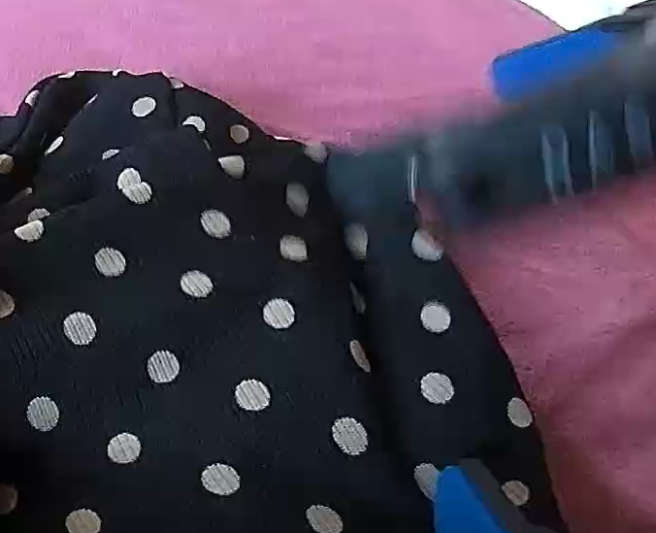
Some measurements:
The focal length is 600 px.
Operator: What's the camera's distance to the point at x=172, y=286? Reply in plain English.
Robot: The range from the camera to the point at x=172, y=286 is 5.5 inches.
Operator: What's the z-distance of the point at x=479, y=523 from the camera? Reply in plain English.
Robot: The z-distance from the camera to the point at x=479, y=523 is 3.7 inches.
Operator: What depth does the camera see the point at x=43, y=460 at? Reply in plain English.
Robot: From the viewpoint of this photo, the point at x=43, y=460 is 4.2 inches away.
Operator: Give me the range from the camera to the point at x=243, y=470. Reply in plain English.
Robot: The point at x=243, y=470 is at a depth of 4.7 inches.
